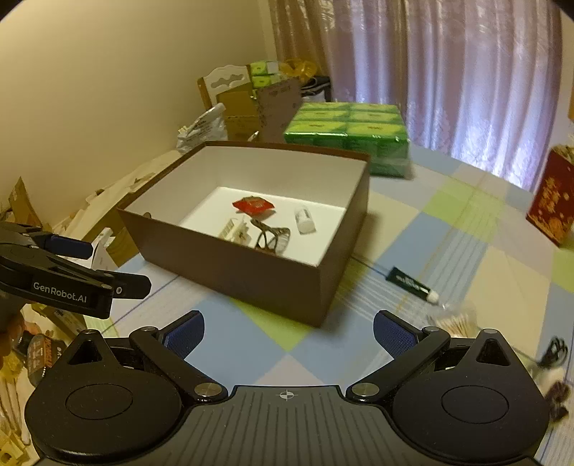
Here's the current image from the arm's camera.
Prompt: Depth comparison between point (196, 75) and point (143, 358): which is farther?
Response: point (196, 75)

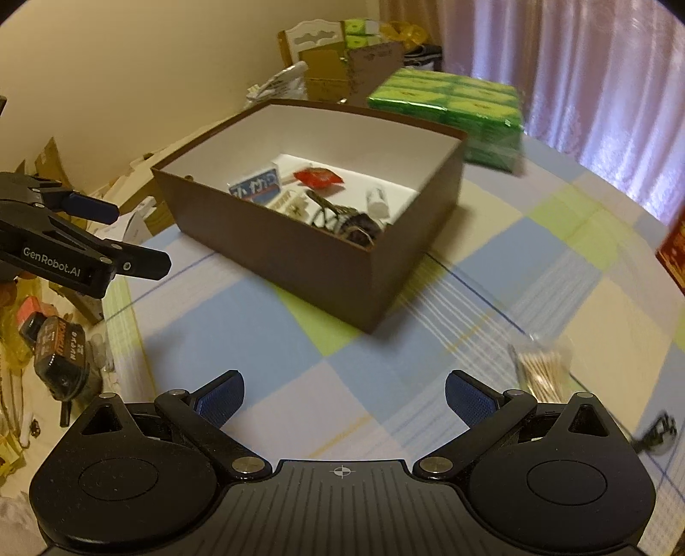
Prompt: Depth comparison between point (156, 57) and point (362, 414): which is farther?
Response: point (156, 57)

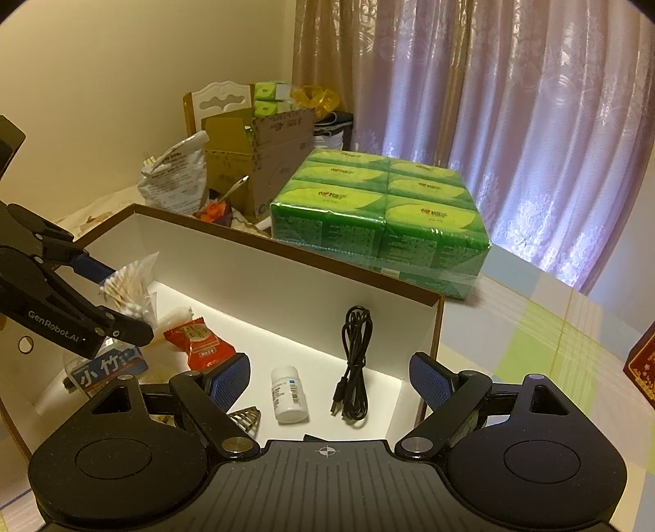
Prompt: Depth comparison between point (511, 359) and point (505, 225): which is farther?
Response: point (505, 225)

